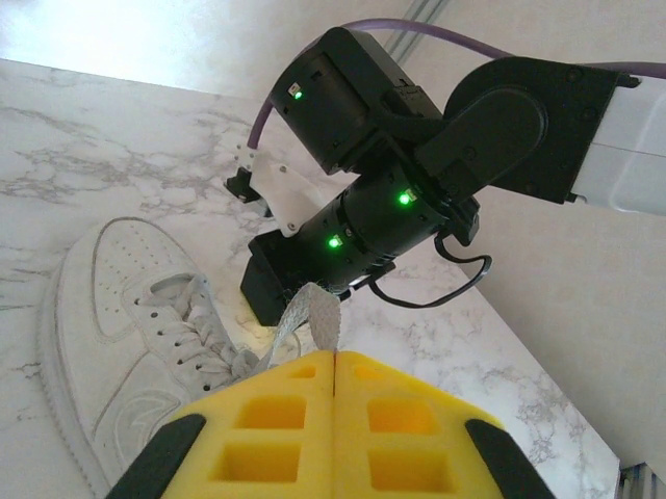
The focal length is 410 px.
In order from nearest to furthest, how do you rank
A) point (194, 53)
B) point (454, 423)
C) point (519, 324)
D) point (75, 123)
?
point (454, 423), point (75, 123), point (194, 53), point (519, 324)

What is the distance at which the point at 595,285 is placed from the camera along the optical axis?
1.906 ft

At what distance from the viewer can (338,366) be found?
0.082 m

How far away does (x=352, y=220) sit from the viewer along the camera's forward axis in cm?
24.4

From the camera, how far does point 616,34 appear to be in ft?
1.717

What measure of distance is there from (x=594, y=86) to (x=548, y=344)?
0.564m

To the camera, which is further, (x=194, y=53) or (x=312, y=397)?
(x=194, y=53)

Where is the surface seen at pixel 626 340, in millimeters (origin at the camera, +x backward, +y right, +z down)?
(-567, 415, 130)

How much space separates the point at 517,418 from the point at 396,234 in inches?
14.48

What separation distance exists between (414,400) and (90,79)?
0.509m

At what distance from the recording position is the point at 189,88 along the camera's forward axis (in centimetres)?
54.0

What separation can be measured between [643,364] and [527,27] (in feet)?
1.659

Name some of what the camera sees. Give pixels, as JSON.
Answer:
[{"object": "flat white lace", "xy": [312, 312]}]

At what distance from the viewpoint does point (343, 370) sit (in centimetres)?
8.1

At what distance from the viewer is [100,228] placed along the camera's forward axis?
27.4 cm

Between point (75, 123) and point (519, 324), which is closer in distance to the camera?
point (75, 123)

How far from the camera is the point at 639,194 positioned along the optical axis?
0.572ft

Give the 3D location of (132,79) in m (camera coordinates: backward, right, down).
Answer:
(-0.482, -0.238, -0.201)
